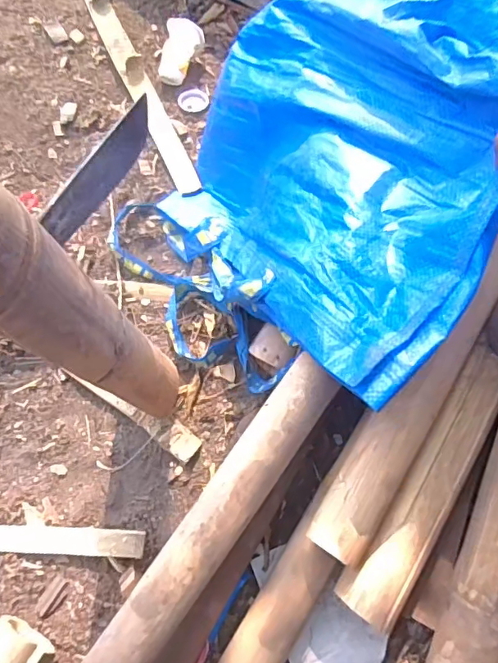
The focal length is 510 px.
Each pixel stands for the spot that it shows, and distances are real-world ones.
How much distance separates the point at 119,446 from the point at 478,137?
571 millimetres

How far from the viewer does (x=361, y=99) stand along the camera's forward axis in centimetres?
57.4

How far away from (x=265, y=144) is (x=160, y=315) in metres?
0.28

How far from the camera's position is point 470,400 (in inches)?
23.37

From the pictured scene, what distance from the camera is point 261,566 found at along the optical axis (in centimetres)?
63.7

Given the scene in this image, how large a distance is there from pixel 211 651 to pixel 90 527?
0.688 ft

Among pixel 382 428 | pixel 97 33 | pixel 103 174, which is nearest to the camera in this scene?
pixel 103 174

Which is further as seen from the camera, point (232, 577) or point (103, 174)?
point (232, 577)

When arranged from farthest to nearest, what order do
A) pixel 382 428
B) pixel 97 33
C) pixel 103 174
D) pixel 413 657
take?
pixel 97 33 → pixel 413 657 → pixel 382 428 → pixel 103 174

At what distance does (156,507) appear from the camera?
0.67 meters

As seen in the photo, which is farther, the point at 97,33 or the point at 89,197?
the point at 97,33

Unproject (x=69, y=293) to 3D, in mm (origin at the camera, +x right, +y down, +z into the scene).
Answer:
(-124, -26, 350)

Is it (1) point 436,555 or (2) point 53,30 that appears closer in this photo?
(1) point 436,555

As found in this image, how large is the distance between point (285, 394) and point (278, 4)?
18.86 inches

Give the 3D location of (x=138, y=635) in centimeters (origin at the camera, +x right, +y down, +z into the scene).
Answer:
(-10.6, 29.0, 48.2)

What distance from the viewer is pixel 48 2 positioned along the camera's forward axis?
2.977ft

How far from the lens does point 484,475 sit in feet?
1.97

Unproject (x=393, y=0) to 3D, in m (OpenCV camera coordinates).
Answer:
(0.153, -0.351, 0.537)

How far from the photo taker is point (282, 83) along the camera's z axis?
0.62 meters

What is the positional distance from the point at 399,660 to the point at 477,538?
18.9cm

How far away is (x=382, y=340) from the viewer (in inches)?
18.77

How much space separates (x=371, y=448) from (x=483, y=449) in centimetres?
15.6

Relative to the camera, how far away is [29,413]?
2.321ft
